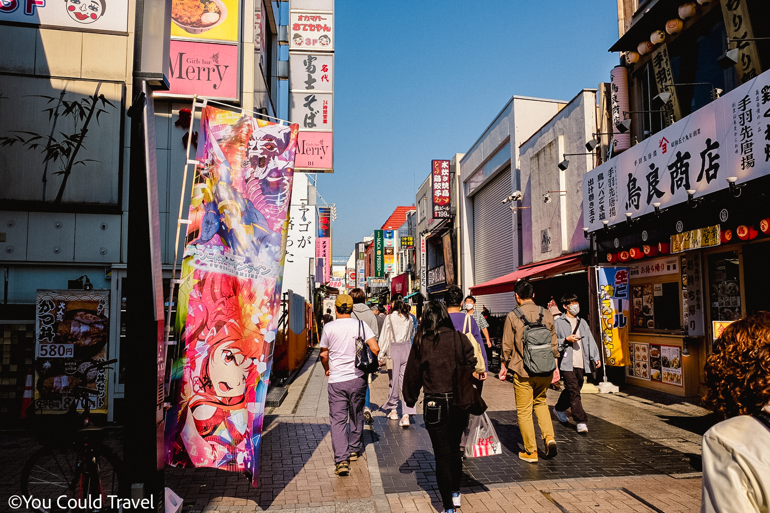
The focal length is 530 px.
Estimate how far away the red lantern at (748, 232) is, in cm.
750.8
